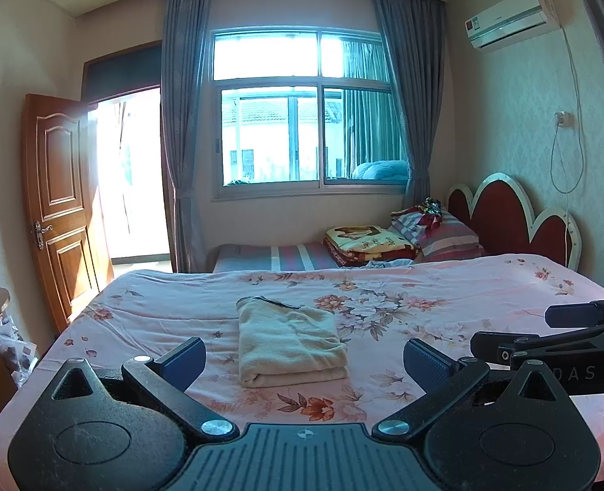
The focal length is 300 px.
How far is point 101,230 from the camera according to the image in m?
2.39

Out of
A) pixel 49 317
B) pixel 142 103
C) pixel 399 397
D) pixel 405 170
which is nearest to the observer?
pixel 399 397

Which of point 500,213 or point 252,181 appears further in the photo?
point 252,181

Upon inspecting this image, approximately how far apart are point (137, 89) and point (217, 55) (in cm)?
73.7

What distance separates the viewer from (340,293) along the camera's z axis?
87.2 cm

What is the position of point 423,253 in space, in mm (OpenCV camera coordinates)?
(808, 43, 1905)

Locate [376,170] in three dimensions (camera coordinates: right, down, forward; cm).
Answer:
(66.4, -68.8, 263.4)

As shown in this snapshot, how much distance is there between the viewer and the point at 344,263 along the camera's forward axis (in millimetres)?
1911

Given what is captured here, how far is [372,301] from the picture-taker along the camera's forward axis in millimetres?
822

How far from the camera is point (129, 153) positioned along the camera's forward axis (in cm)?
336.3

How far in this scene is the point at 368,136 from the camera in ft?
8.35

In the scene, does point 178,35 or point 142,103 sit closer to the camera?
point 178,35

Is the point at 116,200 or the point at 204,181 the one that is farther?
the point at 116,200

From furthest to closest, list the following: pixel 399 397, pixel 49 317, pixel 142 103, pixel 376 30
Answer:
pixel 142 103 → pixel 376 30 → pixel 49 317 → pixel 399 397

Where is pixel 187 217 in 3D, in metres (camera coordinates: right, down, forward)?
(-0.888, -0.231, 2.231)

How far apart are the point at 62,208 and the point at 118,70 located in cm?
128.4

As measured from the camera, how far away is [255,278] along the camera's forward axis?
0.99 meters

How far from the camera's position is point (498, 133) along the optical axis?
185.1 centimetres

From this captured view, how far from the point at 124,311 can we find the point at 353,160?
7.501 ft

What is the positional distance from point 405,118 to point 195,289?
2.20m

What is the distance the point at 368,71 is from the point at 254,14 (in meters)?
1.12

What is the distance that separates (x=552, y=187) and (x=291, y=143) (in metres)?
2.03

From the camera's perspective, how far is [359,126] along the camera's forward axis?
2511 mm
